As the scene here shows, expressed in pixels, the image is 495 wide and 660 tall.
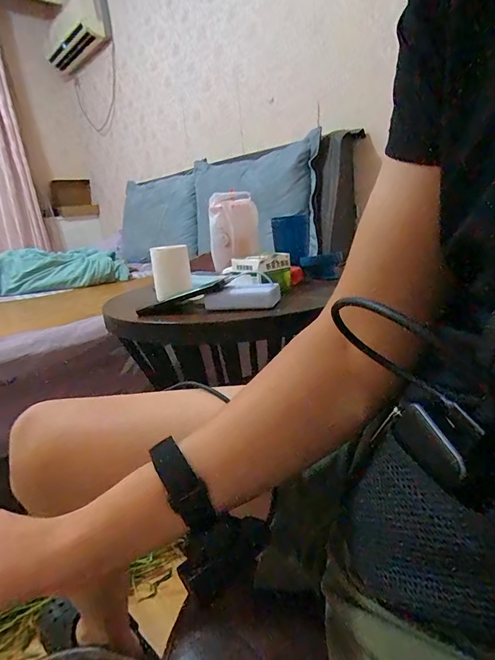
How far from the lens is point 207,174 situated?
7.227 ft

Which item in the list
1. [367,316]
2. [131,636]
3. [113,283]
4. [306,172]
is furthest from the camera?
[113,283]

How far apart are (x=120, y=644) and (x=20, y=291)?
167.9cm

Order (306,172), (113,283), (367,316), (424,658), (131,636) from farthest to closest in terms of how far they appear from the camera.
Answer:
(113,283) → (306,172) → (131,636) → (367,316) → (424,658)

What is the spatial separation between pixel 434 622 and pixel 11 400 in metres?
1.027

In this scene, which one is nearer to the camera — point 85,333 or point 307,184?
point 85,333

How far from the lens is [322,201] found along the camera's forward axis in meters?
1.700

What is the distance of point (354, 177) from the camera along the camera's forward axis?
1711mm

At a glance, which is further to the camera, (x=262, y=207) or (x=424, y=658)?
(x=262, y=207)

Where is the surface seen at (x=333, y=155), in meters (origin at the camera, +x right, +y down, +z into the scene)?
(0.362, -0.732, 1.664)

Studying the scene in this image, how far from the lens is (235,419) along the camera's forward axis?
12.82 inches

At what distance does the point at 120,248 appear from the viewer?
274.9 cm

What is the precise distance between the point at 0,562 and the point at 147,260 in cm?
244.1

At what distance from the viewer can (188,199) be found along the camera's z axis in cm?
241.5

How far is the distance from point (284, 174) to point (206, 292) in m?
1.273

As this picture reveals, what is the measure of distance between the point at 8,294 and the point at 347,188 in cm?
163.3

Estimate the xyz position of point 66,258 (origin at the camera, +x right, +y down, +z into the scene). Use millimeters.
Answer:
(-902, -359, 1977)

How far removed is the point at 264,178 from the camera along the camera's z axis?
1867 mm

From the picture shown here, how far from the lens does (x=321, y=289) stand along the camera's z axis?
85.4 centimetres

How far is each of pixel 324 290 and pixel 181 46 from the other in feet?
7.196

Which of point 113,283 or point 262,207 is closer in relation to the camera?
point 262,207

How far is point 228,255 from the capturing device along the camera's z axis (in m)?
0.959

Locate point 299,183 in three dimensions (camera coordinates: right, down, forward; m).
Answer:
(0.228, -0.641, 1.732)
